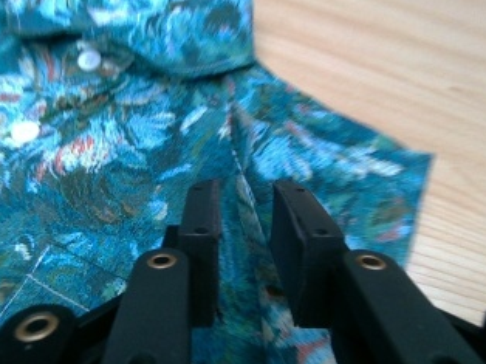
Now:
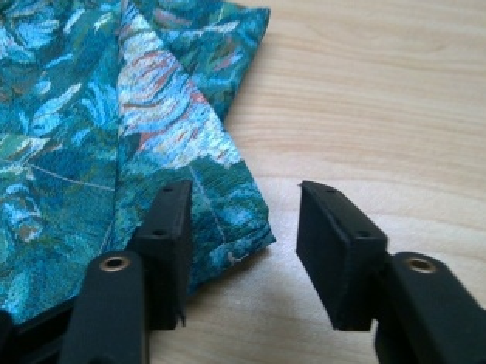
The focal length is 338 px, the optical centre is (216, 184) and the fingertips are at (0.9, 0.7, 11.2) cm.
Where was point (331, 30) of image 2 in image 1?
[483, 178]
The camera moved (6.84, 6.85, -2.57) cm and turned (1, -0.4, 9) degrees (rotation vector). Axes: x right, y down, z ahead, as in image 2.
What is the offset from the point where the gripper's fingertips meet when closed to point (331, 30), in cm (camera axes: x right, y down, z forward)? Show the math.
Match in image 1: (483, 178)
Lens distortion: small
With the camera's turn undone = (483, 178) rotated by (-1, 0.4, -9) degrees = (483, 142)
Disparity in x = 483 - 331 = 152 px
Pixels from centre = 483 - 216 = 267 px
Depth = (focal length × move right - pixels from centre × move ahead) / disparity = (338 × 6.84 - 267 × (-2.57)) / 152 = (2311.92 - (-686.19)) / 152 = 2998.11 / 152 = 19.7 cm
Right of the camera ≈ 6.8 cm
Down from the camera ≈ -9.1 cm
Offset = (right, down, depth) - fingertips = (6.8, -9.1, 19.7) - (0.9, 0.7, 11.2) = (5.9, -9.8, 8.5) cm
Is that point where the fingertips would close? no
